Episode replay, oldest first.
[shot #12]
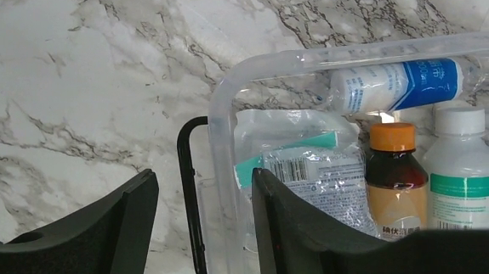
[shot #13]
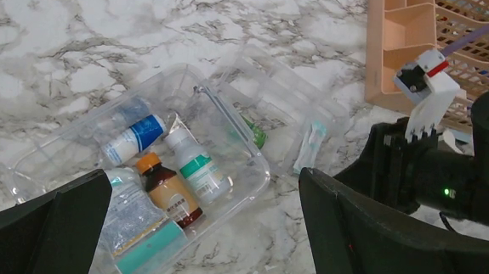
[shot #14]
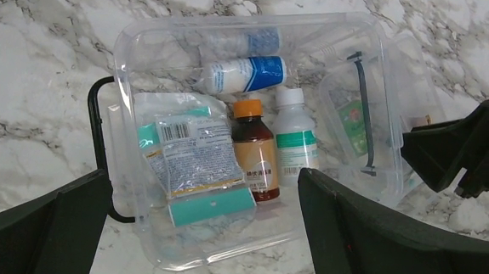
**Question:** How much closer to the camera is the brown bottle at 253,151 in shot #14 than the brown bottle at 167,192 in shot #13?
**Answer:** 8 centimetres

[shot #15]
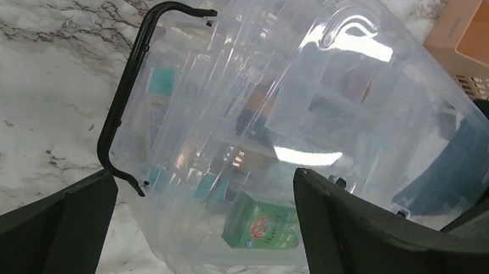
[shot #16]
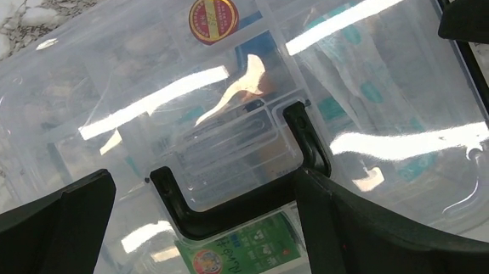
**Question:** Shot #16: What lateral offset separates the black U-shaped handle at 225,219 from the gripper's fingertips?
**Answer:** right by 1 centimetre

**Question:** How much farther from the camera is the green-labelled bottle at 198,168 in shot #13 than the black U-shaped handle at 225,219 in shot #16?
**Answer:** 25 centimetres

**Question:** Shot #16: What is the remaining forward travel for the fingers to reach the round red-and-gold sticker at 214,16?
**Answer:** about 6 centimetres

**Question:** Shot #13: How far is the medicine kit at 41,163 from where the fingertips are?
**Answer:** about 33 centimetres

